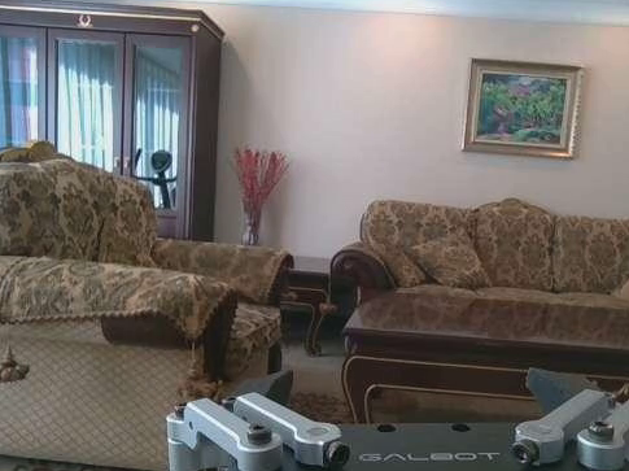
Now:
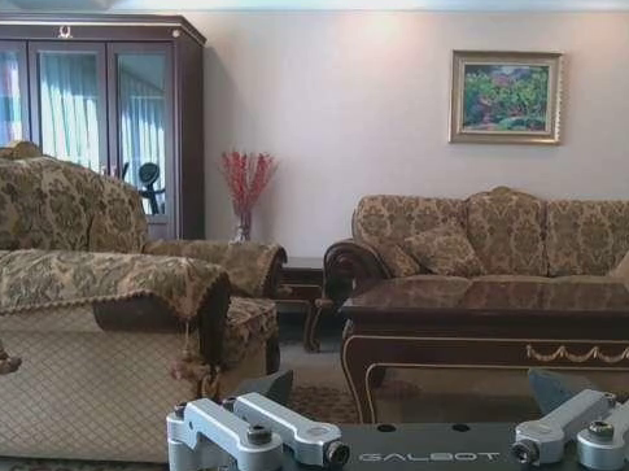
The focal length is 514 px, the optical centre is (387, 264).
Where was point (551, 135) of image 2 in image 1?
[565, 149]
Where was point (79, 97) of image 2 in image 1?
[96, 86]
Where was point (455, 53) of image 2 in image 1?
[474, 61]
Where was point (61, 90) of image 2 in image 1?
[78, 78]
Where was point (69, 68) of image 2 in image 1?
[87, 56]
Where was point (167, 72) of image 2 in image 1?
[185, 66]
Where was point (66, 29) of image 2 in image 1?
[86, 18]
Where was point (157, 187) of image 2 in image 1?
[169, 175]
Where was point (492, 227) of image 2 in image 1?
[499, 239]
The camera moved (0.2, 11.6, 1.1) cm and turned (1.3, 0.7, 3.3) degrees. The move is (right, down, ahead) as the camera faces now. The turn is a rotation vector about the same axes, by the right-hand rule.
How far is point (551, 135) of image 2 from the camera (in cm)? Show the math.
Same point in image 1: (565, 149)
Lens distortion: small
Corrected for the turn = (565, 149) rotated by (-1.3, -0.7, -3.3) degrees = (551, 152)
Shift in y = 152 - 135 = 17 px
Pixels from centre = 152 - 264 = -112 px
Depth = (focal length * move down - pixels from centre * move ahead) / shift = (514 * 11.6 - (-112) * 1.1) / 17 = (5962.4 - (-123.2)) / 17 = 6085.6 / 17 = 358.0 cm
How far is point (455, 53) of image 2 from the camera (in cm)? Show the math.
Same point in image 1: (474, 61)
Lens distortion: small
Corrected for the turn = (474, 61) rotated by (-1.3, -0.7, -3.3) degrees = (455, 70)
Shift in y = 70 - 53 = 17 px
Pixels from centre = 70 - 264 = -194 px
Depth = (focal length * move down - pixels from centre * move ahead) / shift = (514 * 11.6 - (-194) * 1.1) / 17 = (5962.4 - (-213.4)) / 17 = 6175.8 / 17 = 363.3 cm
